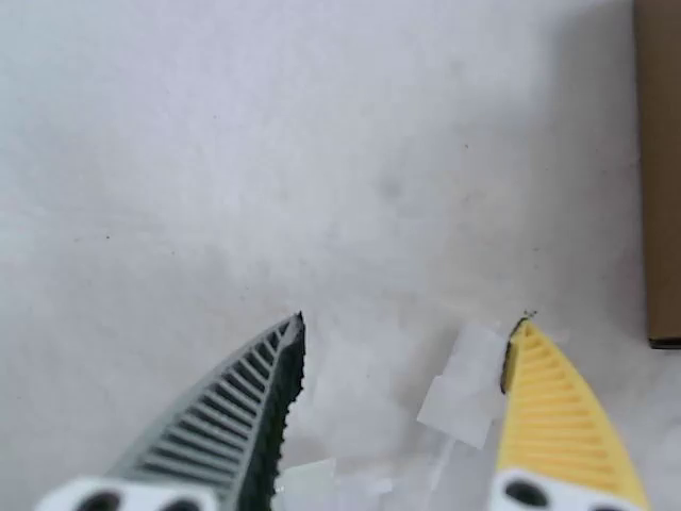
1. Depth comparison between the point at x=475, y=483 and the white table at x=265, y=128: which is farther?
the white table at x=265, y=128
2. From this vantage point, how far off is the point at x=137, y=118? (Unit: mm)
217 mm
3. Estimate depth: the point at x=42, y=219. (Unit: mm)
207 mm
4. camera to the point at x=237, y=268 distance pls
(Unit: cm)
19.4 cm
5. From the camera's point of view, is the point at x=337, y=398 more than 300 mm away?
no
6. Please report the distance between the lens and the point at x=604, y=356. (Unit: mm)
174 mm
